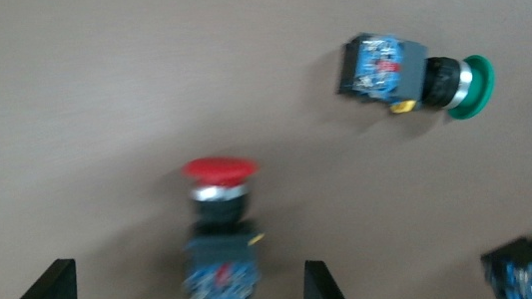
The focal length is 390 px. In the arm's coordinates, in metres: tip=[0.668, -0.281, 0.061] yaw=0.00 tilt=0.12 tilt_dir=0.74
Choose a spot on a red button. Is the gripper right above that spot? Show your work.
Red button: at (222, 239)
Where the gripper would land: (189, 241)
Error right in the picture ≈ 0.017 m
Error up in the picture ≈ 0.000 m
Picture right, in the arm's axes = (cos(yaw), sin(yaw)) = (cos(0.00), sin(0.00)) = (1.000, 0.000)
Picture up, in the arm's axes = (-sin(yaw), cos(yaw)) = (0.000, 1.000)
Move = error right * picture right + error up * picture up = 0.017 * (1.000, 0.000) + 0.000 * (0.000, 1.000) = (0.017, 0.000) m
Goal = tip + move = (0.668, -0.281) + (0.017, 0.000) = (0.685, -0.281) m
Distance to move = sqrt(0.017^2 + 0.000^2) = 0.017 m
Lined up (within 0.02 m)? 0.017 < 0.02, so yes
